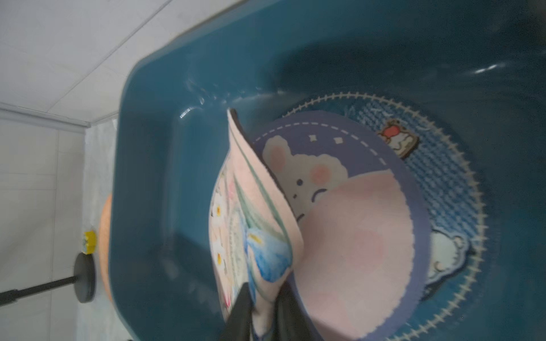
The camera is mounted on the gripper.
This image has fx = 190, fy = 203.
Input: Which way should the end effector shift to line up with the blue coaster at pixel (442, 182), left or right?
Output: To reach the blue coaster at pixel (442, 182), the hand has to go right.
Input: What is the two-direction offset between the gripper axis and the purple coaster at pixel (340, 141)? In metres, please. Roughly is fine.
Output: The in-plane displacement from the gripper axis to the purple coaster at pixel (340, 141) amounts to 0.06 m to the right and 0.05 m up.
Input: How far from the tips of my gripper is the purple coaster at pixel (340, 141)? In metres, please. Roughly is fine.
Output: The distance from the fingertips to the purple coaster at pixel (340, 141) is 0.11 m.
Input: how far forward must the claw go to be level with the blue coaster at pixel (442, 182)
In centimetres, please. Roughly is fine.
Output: Looking down the gripper's axis, the fingertips are behind the blue coaster at pixel (442, 182) by 4 cm.
